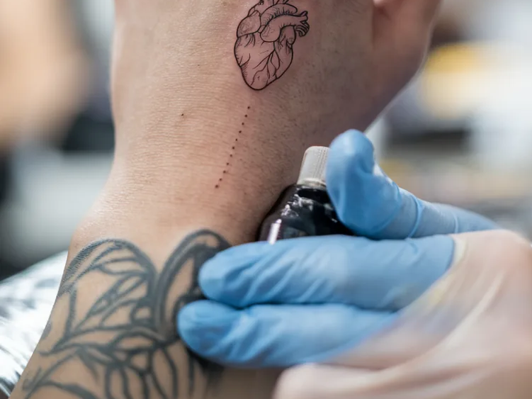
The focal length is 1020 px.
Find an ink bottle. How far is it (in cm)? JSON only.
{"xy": [304, 204], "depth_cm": 37.6}
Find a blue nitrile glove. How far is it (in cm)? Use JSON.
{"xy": [326, 273], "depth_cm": 35.6}
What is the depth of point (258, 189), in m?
0.409
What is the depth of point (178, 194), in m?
0.400
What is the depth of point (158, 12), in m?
0.441
